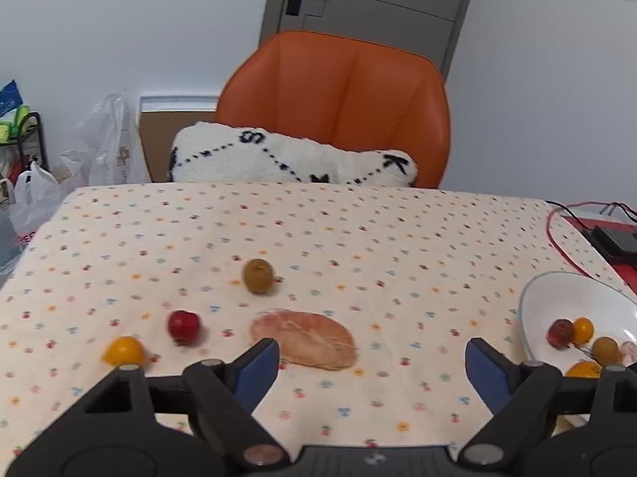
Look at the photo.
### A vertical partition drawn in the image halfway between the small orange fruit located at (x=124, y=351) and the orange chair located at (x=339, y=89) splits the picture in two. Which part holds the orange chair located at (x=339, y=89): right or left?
right

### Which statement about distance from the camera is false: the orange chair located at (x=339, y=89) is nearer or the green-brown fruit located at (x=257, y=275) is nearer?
the orange chair is nearer

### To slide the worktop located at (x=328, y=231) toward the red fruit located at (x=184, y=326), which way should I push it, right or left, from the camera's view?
left

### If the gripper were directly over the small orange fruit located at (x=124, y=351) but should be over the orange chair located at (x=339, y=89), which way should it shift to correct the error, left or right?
right

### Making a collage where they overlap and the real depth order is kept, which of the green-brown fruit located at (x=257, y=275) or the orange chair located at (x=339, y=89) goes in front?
the green-brown fruit

